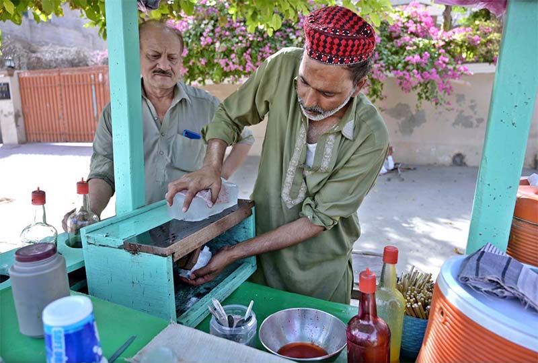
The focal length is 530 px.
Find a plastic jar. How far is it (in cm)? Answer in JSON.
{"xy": [36, 284], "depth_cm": 116.9}
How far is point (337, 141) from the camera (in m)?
1.782
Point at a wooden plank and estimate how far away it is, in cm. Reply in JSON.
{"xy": [188, 233], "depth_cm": 145.9}
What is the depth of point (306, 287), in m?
1.952
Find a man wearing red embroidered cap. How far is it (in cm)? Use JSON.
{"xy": [302, 157], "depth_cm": 184.5}
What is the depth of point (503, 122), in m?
1.397
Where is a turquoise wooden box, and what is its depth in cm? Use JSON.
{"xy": [154, 259], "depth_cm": 136.1}
